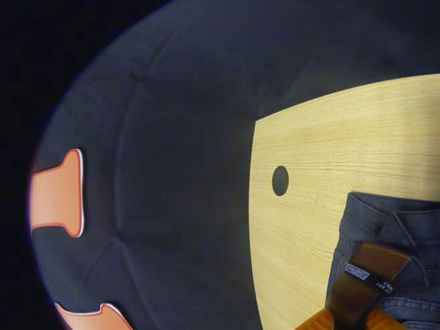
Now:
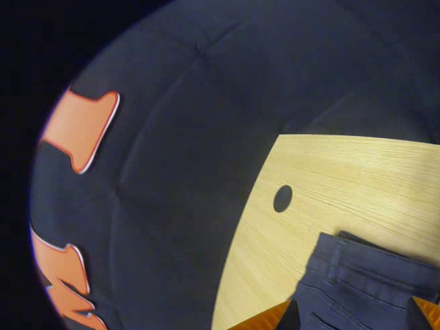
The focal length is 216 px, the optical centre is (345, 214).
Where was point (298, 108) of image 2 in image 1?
[262, 91]
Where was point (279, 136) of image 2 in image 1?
[257, 122]
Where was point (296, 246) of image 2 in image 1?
[310, 224]
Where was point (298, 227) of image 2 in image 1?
[304, 204]
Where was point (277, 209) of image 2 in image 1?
[278, 192]
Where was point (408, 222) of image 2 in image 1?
[415, 161]
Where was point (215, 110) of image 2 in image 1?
[180, 120]
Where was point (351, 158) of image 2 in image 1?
[332, 117]
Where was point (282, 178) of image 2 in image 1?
[273, 160]
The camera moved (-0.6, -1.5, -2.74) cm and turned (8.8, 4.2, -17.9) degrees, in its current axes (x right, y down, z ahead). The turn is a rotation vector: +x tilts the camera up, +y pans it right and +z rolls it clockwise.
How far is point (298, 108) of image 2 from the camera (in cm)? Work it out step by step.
Match in image 1: (262, 91)
Lens distortion: too large to triangulate
Depth by eye ≈ 46.1 cm
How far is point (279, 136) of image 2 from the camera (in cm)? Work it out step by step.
Match in image 1: (257, 122)
Lens distortion: too large to triangulate
Depth by eye ≈ 48.9 cm
